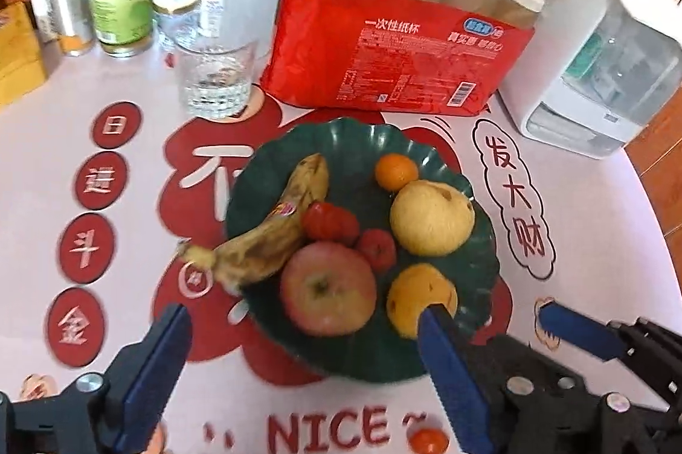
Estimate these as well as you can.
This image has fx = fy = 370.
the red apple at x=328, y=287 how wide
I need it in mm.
63 mm
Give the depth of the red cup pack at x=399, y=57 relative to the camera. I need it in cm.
32.4 cm
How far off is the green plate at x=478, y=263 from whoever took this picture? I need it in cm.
30.5 cm
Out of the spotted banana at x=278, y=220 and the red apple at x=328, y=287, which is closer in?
the red apple
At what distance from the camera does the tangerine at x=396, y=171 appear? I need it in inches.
12.4 in
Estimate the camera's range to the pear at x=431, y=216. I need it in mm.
271 mm
